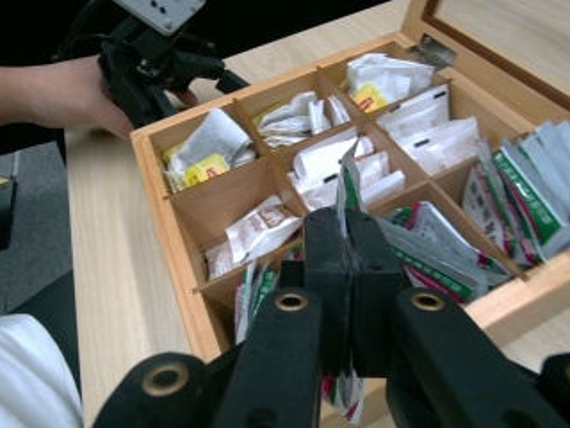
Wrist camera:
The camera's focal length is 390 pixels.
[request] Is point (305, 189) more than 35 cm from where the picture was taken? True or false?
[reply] False
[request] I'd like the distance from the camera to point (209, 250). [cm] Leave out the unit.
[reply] 28.4
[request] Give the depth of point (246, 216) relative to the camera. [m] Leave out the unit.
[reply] 0.267
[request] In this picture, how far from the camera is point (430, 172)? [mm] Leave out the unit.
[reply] 248
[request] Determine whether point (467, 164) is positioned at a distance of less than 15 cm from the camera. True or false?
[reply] False
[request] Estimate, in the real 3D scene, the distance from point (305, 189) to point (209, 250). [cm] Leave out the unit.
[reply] 8.8
